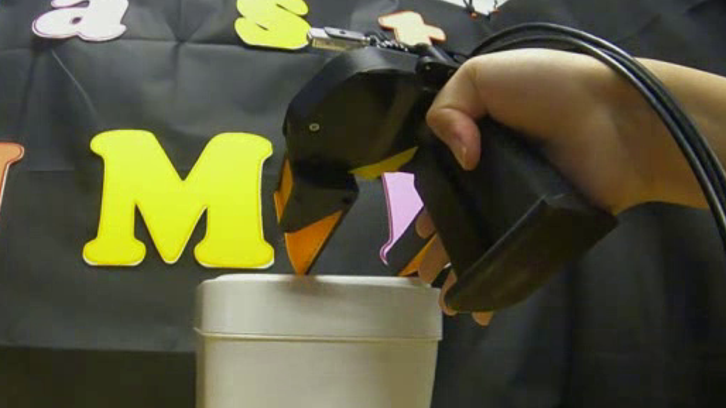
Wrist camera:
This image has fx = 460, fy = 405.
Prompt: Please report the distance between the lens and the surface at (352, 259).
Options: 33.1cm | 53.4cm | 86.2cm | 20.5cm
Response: 86.2cm

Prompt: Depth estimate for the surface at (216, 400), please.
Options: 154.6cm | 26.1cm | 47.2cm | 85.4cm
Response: 26.1cm

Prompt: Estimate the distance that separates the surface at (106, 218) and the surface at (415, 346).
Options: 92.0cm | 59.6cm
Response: 59.6cm

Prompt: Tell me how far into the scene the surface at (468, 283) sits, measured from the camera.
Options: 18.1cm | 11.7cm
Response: 18.1cm

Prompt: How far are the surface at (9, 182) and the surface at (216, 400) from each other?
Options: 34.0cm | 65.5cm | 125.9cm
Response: 65.5cm

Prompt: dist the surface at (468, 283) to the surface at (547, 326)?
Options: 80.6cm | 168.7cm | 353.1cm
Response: 80.6cm

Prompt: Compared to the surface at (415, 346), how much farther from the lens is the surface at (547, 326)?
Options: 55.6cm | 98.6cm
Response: 55.6cm

